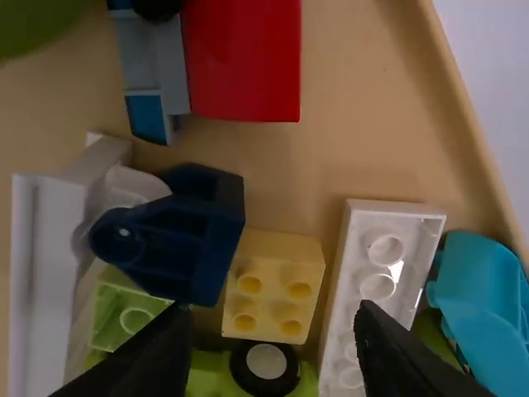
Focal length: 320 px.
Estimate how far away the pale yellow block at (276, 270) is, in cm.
12.0
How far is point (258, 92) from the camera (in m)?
0.08
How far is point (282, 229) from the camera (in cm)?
12.4
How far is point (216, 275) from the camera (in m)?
0.09
